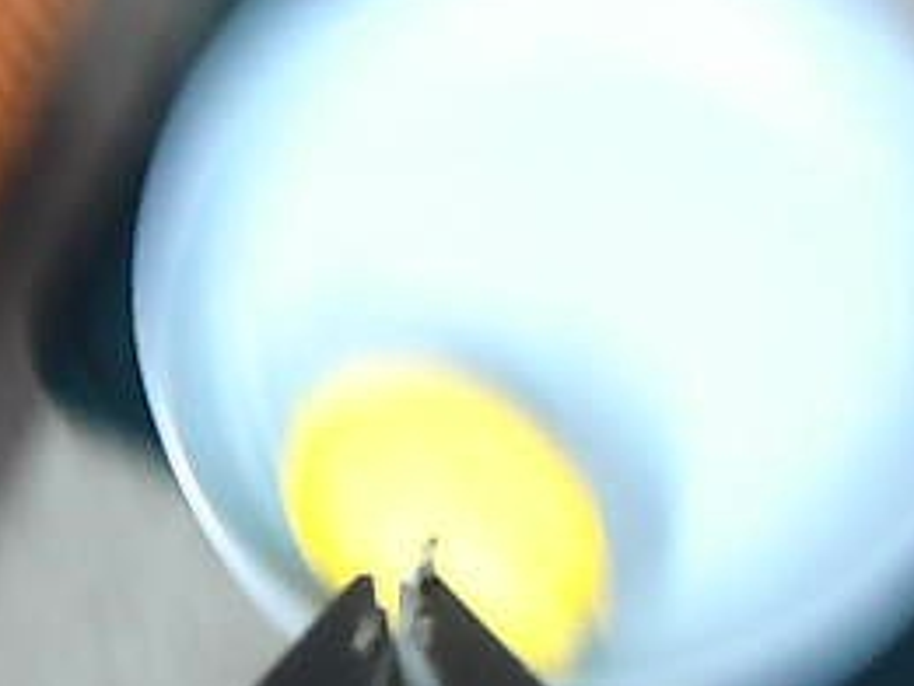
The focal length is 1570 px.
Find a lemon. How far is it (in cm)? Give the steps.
Pixel: (446, 509)
Opposite edges: (288, 436), (607, 564)
Size in the image = sqrt((607 - 288)^2 + (564 - 436)^2) = 344 px
True size: about 7.3 cm
Depth = focal length * true size / size in the image = 1570 * 7.3 / 344 = 33.3 cm
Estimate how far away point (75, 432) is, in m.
0.404
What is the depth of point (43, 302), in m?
0.417
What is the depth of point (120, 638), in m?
0.383
